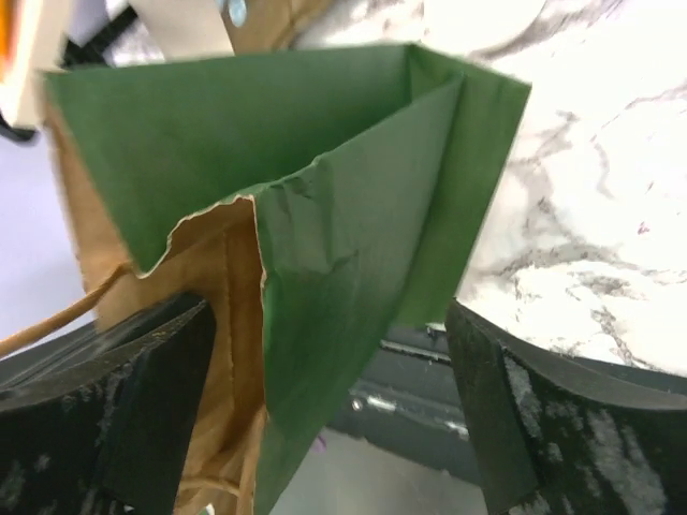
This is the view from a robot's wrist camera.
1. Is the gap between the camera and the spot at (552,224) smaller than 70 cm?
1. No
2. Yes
2.
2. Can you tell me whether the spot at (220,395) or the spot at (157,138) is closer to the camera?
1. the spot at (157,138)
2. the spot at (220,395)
1.
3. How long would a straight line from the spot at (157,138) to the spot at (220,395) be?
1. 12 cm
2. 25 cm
1.
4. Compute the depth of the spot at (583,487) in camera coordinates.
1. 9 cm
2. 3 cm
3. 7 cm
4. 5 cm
3.
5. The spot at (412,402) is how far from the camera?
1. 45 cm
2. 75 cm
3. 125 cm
1.
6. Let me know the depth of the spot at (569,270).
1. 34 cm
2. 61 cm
1.
